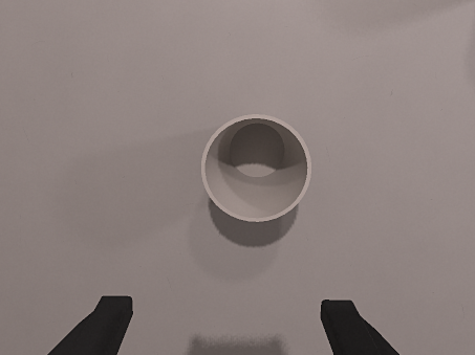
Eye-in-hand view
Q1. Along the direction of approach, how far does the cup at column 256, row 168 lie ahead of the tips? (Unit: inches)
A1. 10.9 in

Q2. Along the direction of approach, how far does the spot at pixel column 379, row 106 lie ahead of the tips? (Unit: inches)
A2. 10.8 in

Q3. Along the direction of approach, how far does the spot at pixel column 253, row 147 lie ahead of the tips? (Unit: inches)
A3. 10.9 in

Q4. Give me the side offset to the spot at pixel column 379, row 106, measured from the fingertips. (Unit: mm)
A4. 137 mm right

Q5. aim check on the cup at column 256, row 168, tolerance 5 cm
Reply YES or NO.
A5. YES

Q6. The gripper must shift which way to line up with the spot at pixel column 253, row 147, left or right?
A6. right

